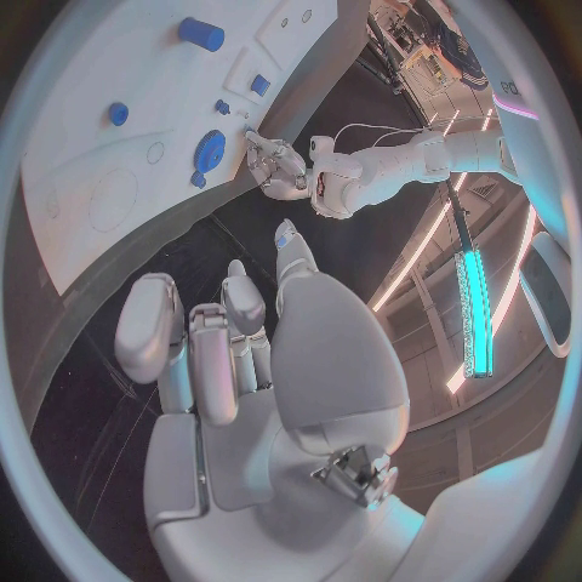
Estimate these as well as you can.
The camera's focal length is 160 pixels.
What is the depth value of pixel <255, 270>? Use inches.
I'd estimate 36.0 in.

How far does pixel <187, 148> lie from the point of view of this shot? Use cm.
16.8 cm or so.

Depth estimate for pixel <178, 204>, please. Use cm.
24.3 cm or so.

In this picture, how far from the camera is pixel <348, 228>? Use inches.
Depth: 43.4 in.

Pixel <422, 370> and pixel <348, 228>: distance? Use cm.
Around 228.3 cm, point to point.

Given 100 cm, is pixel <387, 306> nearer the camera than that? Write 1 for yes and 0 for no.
0

